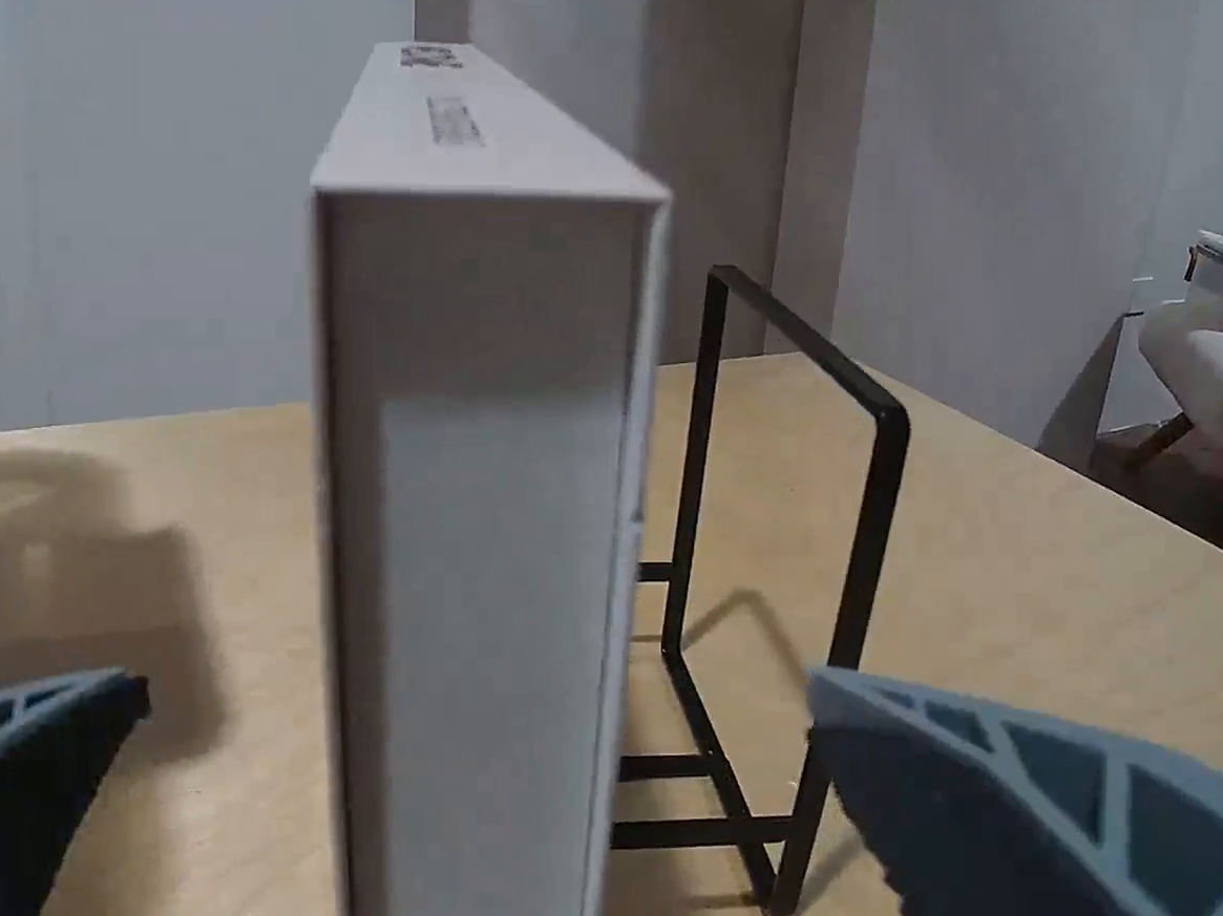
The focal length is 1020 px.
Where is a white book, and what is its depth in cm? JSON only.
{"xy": [487, 243], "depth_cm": 8.9}
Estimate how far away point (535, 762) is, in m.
0.110
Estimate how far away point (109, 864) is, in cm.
25.7
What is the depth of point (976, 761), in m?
0.086
